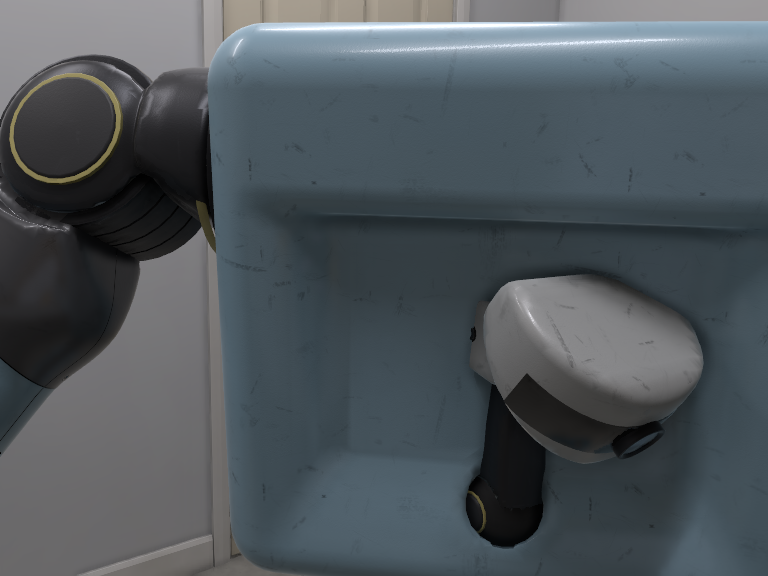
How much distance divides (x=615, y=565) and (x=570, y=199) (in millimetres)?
190

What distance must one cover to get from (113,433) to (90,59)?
61.51 inches

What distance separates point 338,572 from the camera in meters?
0.379

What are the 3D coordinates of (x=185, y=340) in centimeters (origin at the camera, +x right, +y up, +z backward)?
(-52.7, -13.9, -185.6)

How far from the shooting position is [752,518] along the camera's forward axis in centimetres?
33.8

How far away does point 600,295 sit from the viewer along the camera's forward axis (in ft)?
1.054

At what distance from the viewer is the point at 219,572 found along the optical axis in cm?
197.6

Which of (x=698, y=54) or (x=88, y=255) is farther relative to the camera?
(x=88, y=255)

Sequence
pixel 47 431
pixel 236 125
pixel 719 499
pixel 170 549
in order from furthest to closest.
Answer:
pixel 170 549 > pixel 47 431 > pixel 719 499 > pixel 236 125

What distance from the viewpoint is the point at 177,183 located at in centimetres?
36.2

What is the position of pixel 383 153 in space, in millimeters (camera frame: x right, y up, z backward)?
(0, 60, -314)

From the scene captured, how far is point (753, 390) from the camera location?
0.326m

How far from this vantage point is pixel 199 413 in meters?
1.913

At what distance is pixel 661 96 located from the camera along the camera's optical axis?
11.45 inches

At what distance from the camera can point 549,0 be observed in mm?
2474

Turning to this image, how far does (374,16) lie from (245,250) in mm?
1893

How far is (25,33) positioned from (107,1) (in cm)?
19.9

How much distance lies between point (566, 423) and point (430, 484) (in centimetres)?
10.4

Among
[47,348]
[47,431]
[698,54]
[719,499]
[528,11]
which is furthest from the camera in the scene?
[528,11]

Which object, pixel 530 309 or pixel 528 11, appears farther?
pixel 528 11

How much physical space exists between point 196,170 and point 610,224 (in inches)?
8.12

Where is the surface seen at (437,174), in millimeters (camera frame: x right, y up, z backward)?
(24, 51, -312)

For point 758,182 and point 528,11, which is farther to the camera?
point 528,11
